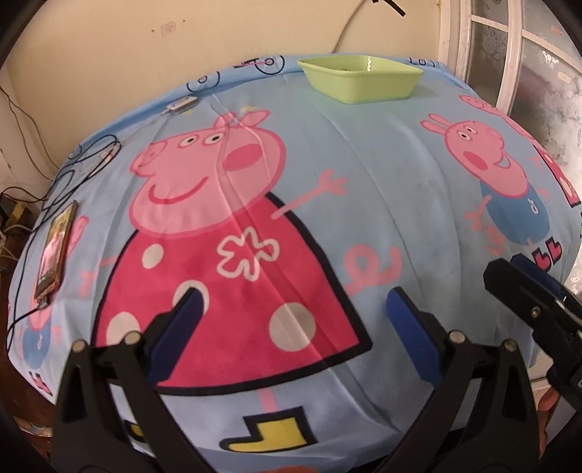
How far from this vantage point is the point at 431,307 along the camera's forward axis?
11.1 cm

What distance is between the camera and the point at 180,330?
0.08 meters

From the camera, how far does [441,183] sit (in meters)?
0.17

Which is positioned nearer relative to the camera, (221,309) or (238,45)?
(221,309)

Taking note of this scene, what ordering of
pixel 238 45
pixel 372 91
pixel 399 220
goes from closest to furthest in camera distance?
1. pixel 399 220
2. pixel 372 91
3. pixel 238 45

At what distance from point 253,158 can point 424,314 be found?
19.4 cm

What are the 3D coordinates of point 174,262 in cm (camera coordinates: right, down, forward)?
(-8.9, 2.4, 14.9)

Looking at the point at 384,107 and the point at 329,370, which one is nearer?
the point at 329,370

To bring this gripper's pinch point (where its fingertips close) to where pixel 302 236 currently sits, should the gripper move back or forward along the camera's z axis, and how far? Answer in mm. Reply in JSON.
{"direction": "forward", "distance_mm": 20}

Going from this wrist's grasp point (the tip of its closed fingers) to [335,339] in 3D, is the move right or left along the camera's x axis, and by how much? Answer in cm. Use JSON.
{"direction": "right", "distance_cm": 2.3}

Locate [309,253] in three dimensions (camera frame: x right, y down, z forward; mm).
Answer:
(10, 15, 141)

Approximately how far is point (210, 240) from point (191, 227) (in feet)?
0.08

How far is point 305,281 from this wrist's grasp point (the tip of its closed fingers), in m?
0.009

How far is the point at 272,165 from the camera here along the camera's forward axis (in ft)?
0.66

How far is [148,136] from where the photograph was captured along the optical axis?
0.32m

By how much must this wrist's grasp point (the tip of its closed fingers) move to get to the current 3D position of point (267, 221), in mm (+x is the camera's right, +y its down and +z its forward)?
(-19, -41, 30)

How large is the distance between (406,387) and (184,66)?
24.93 inches

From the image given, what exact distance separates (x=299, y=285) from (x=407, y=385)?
8.8 cm

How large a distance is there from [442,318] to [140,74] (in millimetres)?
670

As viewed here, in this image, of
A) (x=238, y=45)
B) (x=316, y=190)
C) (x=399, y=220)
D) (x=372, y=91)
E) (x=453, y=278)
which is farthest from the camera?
(x=238, y=45)

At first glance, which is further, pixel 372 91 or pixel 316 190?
pixel 372 91

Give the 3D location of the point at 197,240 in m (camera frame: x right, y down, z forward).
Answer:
(-0.073, 0.007, 0.159)

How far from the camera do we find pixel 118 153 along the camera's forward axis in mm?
311

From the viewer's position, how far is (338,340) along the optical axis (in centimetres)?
10.8

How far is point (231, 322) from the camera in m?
0.12

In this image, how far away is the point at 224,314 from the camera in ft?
0.41

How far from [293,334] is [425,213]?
0.420 ft
